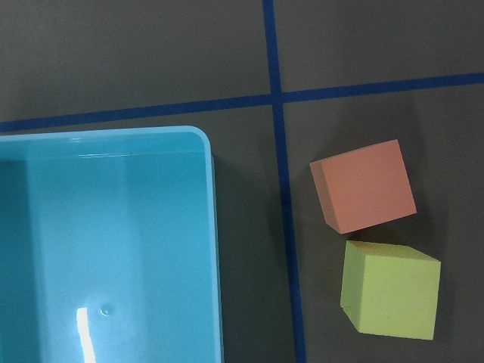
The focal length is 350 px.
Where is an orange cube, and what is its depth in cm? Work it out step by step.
Position in the image: (364, 189)
Edges: (353, 150), (373, 224)
Span in the image = √((373 − 353)² + (224 − 150)²) = 77 px
True span ≈ 6.1 cm
Depth = focal length × true span ÷ span in the image = 350 × 6.1 ÷ 77 = 27.7 cm
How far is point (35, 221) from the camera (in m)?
0.343
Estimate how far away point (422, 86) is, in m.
0.326
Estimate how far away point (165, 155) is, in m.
0.337
